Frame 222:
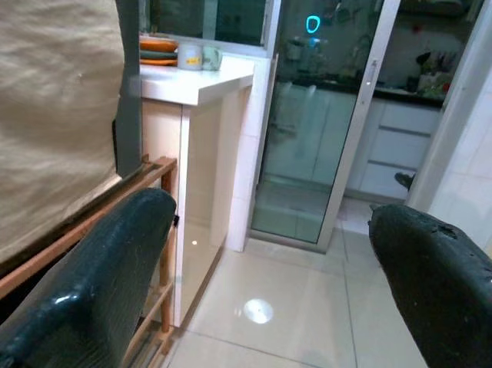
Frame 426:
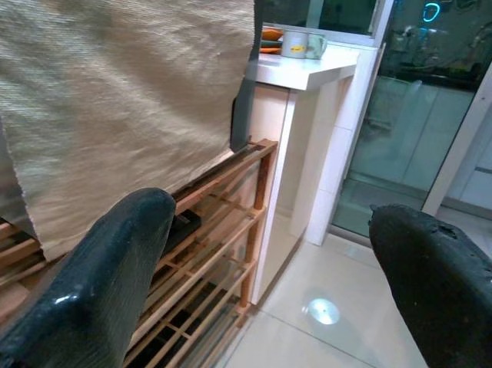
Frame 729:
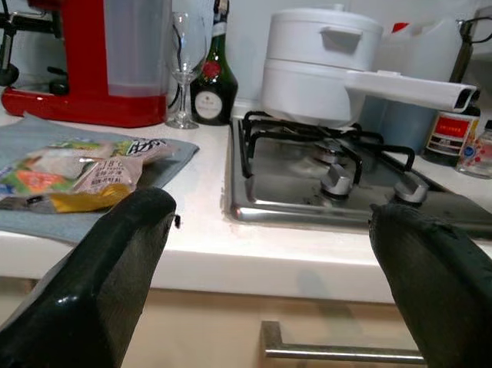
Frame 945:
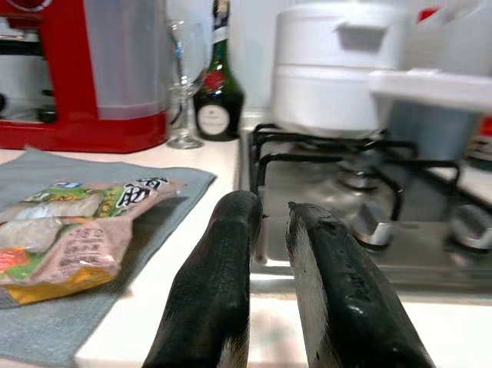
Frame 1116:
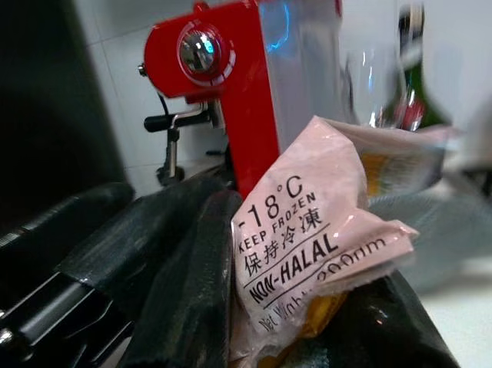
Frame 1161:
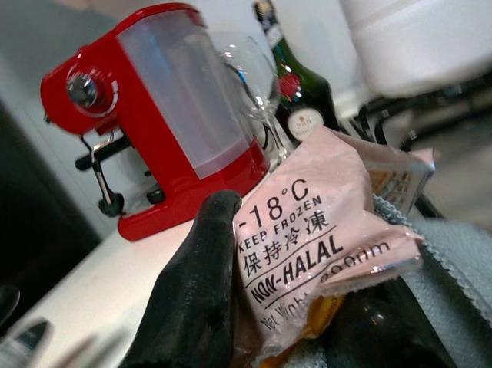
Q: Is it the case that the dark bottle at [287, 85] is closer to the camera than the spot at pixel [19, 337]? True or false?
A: false
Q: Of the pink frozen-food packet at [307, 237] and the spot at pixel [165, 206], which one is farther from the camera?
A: the spot at pixel [165, 206]
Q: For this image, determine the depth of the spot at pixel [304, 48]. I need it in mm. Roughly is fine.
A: 517mm
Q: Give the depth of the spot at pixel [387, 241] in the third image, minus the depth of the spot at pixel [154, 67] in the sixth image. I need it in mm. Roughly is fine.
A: -302mm
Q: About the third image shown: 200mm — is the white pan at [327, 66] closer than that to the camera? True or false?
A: false
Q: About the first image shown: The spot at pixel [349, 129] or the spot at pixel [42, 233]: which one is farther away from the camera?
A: the spot at pixel [349, 129]
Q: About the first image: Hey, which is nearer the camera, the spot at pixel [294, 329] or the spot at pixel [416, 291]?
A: the spot at pixel [416, 291]
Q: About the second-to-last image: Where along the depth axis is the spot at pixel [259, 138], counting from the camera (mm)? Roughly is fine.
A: 373mm
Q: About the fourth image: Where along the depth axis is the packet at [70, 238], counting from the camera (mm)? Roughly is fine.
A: 201mm
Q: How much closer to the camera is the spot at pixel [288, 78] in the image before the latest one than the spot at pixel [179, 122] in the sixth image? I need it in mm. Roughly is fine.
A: 70mm
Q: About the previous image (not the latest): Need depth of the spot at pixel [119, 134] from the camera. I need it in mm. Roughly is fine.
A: 734mm
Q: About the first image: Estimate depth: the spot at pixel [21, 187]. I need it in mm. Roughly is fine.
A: 331mm
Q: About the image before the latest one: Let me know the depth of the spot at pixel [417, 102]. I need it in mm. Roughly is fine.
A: 399mm
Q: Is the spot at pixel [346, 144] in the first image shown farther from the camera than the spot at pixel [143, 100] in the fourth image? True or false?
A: true
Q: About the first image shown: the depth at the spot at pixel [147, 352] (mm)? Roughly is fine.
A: 868mm
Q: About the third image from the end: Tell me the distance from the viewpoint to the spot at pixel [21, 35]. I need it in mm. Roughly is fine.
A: 485mm
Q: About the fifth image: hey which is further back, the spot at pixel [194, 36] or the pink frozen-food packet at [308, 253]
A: the spot at pixel [194, 36]
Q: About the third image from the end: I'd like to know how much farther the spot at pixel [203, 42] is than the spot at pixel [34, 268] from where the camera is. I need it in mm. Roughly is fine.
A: 374mm
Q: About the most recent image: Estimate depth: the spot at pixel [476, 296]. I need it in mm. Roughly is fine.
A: 69mm
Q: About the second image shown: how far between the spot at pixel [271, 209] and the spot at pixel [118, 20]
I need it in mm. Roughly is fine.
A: 610mm
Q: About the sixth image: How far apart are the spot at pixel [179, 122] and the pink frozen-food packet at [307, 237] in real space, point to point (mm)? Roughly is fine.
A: 379mm
